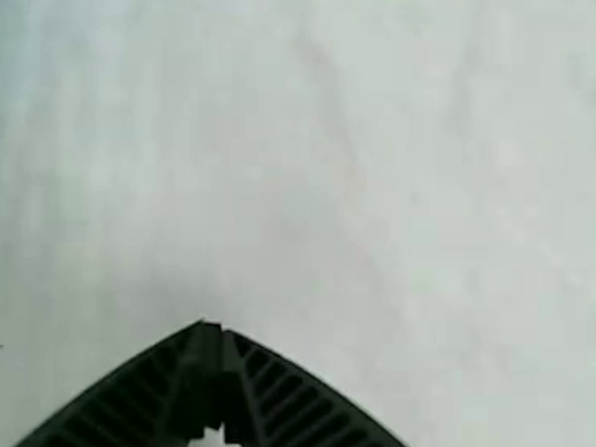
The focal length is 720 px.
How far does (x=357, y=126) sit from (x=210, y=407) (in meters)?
0.062

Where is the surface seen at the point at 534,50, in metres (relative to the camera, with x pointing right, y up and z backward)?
(0.045, 0.033, -0.141)

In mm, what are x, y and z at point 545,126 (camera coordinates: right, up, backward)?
(46, 18, -139)

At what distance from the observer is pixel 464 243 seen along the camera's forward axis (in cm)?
13.8

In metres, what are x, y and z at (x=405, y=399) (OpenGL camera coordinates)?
(0.020, -0.033, -0.137)

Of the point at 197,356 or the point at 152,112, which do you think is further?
the point at 152,112

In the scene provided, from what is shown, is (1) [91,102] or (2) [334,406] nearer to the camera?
(2) [334,406]

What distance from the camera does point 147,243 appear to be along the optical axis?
0.473 feet

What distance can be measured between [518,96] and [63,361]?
0.103 meters

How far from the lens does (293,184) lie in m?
0.143

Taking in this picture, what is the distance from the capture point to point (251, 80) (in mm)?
146

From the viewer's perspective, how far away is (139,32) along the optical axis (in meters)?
0.148

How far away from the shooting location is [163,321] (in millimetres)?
142

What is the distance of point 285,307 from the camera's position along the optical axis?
0.461 feet

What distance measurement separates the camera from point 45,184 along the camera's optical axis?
0.147m

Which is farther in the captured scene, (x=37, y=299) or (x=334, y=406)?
(x=37, y=299)

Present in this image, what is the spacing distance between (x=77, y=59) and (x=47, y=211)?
0.032 meters

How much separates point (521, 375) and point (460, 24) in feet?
0.222

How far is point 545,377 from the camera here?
0.442 feet

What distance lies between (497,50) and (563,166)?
0.025 metres

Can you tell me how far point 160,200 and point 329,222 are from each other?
0.035 m
